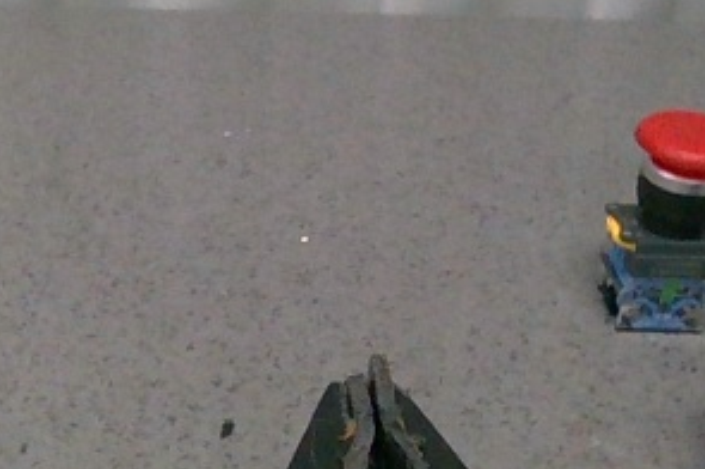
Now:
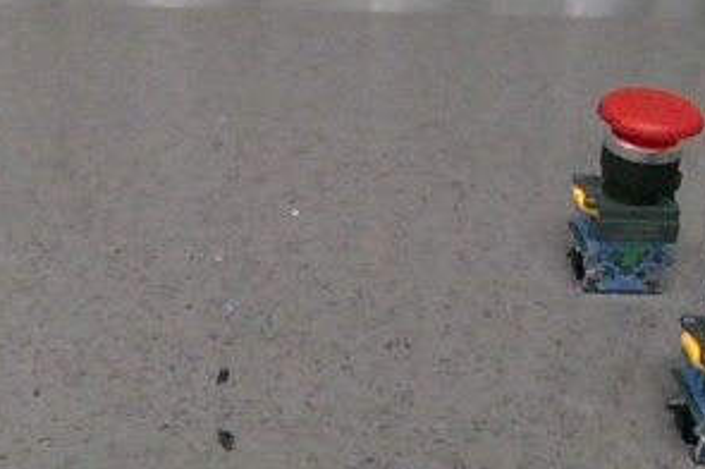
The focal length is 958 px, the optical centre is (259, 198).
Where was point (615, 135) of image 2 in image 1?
[654, 163]
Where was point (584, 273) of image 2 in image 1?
[617, 310]
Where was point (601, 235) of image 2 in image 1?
[637, 270]
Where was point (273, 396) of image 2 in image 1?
[281, 452]
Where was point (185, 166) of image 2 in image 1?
[186, 186]
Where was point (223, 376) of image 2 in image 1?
[227, 429]
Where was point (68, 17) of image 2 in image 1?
[65, 21]
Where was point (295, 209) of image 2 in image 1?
[304, 235]
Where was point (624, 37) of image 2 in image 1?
[649, 41]
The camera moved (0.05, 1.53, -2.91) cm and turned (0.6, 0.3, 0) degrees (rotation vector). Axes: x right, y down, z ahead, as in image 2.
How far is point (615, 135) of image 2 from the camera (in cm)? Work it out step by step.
Same point in image 1: (654, 163)
Lens distortion: small
With the camera's turn undone = (654, 163) rotated by (-0.6, -0.3, 0) degrees = (648, 173)
Disparity in y = 173 - 135 = 38 px
Pixels from centre = 173 - 198 = -25 px
Depth = (focal length · move down - pixels from centre · move ahead) / disparity = (958 · 1.53 - (-25) · (-2.91)) / 38 = (1465.74 - 72.75) / 38 = 1392.99 / 38 = 36.7 cm
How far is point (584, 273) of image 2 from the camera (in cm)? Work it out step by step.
Same point in image 1: (617, 310)
Lens distortion: small
With the camera's turn undone = (617, 310) rotated by (-0.6, -0.3, 0) degrees = (612, 320)
Disparity in y = 320 - 273 = 47 px
Pixels from centre = 320 - 198 = 122 px
Depth = (focal length · move down - pixels from centre · move ahead) / disparity = (958 · 1.53 - 122 · (-2.91)) / 47 = (1465.74 - (-355.02)) / 47 = 1820.76 / 47 = 38.7 cm
